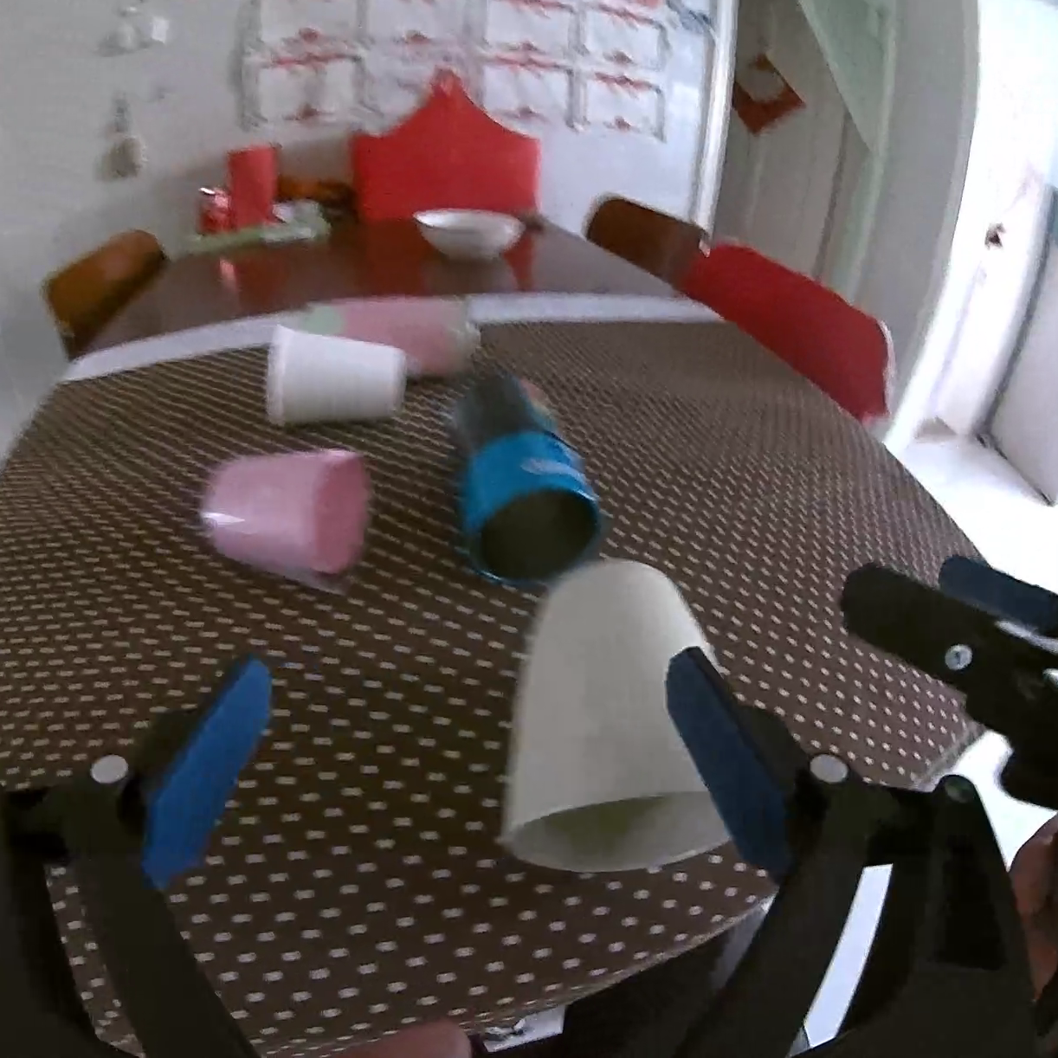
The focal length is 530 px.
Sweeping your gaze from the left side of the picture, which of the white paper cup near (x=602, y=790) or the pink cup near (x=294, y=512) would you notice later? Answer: The white paper cup.
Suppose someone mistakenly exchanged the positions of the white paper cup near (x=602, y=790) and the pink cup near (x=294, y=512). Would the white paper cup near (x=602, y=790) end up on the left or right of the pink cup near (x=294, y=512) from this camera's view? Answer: Left.
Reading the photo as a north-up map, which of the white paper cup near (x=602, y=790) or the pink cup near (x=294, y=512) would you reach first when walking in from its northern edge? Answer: The pink cup.
